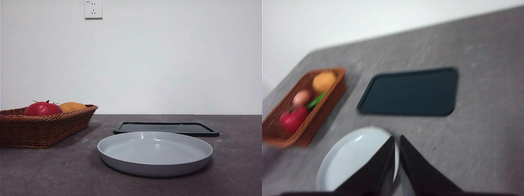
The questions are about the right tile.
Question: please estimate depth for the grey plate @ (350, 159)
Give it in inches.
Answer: approx. 16 in

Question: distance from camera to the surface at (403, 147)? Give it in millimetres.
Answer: approx. 102 mm

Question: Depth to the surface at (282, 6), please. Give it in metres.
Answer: approx. 0.83 m

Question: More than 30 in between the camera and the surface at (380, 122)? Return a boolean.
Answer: false

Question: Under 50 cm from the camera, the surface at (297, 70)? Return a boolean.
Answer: false

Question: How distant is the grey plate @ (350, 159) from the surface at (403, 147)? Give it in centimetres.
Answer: approx. 35 cm

